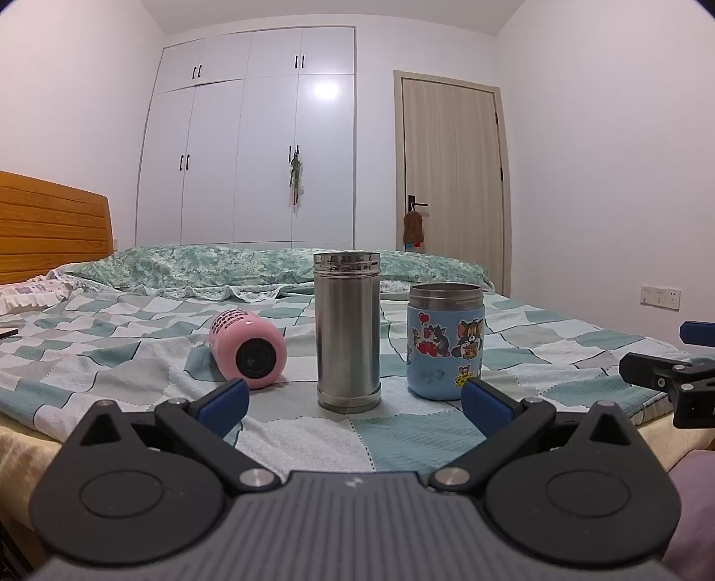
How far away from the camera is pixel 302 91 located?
2.171m

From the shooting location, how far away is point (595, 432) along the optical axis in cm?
7.2

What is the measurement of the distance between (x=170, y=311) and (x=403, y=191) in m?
1.902

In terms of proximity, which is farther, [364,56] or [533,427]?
[364,56]

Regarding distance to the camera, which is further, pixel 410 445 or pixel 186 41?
pixel 186 41

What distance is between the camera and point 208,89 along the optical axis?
6.884 feet

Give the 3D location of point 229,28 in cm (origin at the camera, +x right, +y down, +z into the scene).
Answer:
(-110.9, -234.7, 202.9)

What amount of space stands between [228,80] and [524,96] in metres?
2.322

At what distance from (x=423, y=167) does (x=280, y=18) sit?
6.085 feet

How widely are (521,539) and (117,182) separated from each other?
105.95 inches

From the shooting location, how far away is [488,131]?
2317 millimetres

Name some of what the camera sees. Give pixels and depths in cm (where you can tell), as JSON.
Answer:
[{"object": "bed", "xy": [134, 358]}, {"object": "blue cartoon cup", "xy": [445, 342], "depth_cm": 31.3}, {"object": "wooden door", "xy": [452, 179], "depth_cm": 234.6}, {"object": "steel flask", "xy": [347, 331], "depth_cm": 30.3}, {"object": "pink cup", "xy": [248, 353], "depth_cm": 34.2}]

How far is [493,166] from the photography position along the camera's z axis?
235.5 centimetres

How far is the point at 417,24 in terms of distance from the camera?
2153 mm

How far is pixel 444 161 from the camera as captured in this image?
7.628ft

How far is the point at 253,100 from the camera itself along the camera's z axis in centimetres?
214.8

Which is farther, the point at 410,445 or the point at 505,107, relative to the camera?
the point at 505,107

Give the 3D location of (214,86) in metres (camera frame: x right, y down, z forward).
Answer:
(-1.138, -1.696, 2.100)
